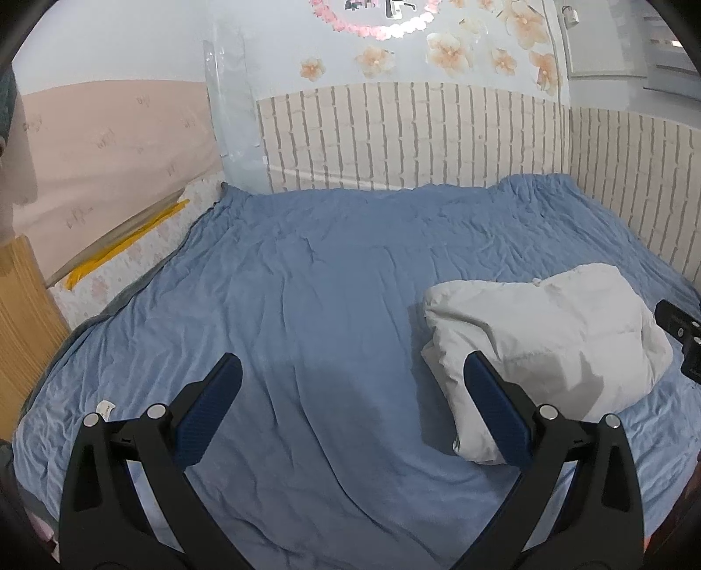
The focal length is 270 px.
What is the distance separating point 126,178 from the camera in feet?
1.886

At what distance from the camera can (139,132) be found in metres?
0.575
